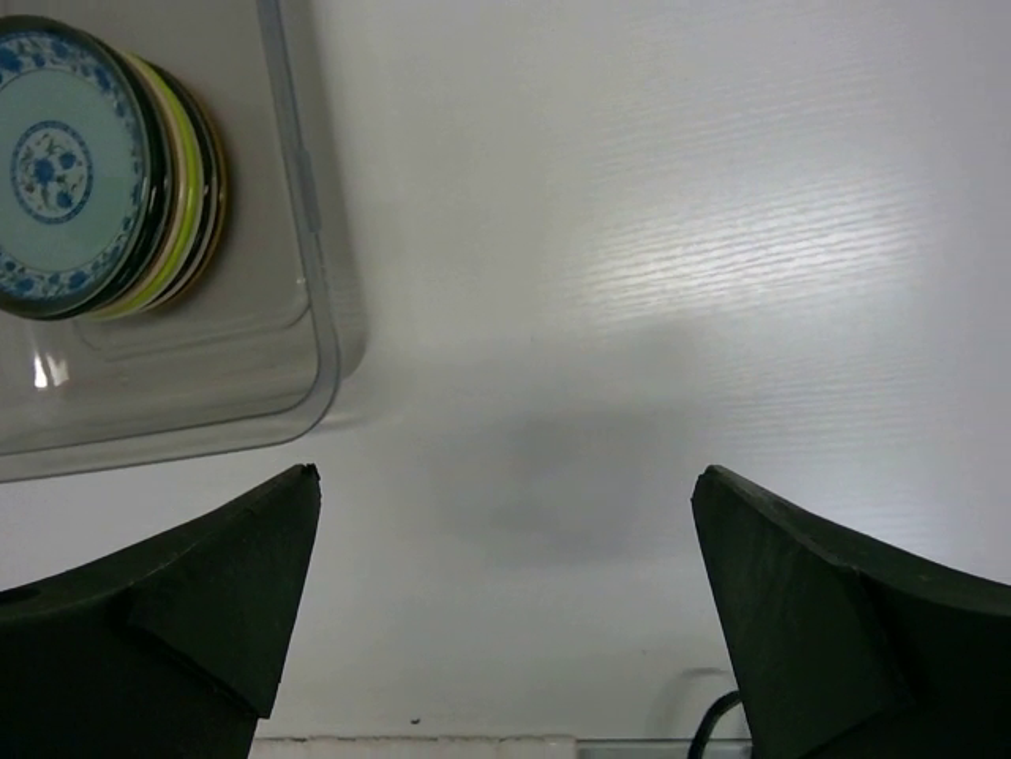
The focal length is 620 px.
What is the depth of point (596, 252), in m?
0.328
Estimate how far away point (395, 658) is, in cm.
38.6
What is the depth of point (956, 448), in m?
0.300
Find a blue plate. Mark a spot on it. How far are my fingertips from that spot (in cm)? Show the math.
Where the fingertips would meet: pixel (505, 477), depth: about 14.9 cm
Blue plate: pixel (75, 143), depth: about 32.7 cm
Ahead = object depth - fingertip depth = 32.7 - 14.9 = 17.8 cm
Right of the fingertips: about -23.3 cm
Down from the fingertips: about -15.2 cm
Total distance = sqrt(ahead^2 + right^2 + down^2) = sqrt(17.8^2 + (-23.3)^2 + (-15.2)^2) = 33.0 cm
